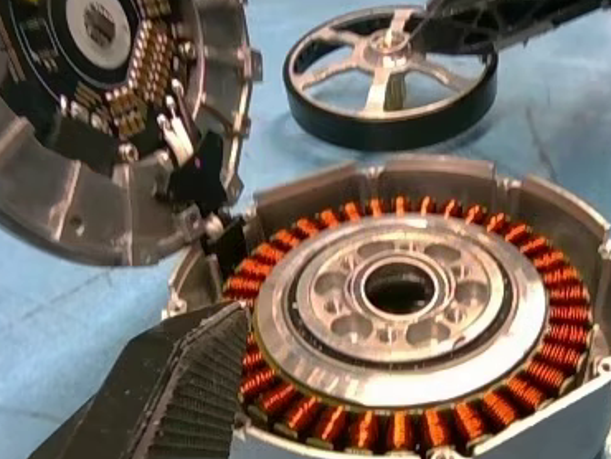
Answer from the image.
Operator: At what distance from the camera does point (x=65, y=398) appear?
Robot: 16.1 cm.
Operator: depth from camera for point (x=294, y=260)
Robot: 14.7 cm.
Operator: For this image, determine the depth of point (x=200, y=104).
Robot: 15.4 cm.
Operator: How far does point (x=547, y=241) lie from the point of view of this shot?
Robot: 14.3 cm.
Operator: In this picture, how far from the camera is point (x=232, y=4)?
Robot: 16.4 cm.
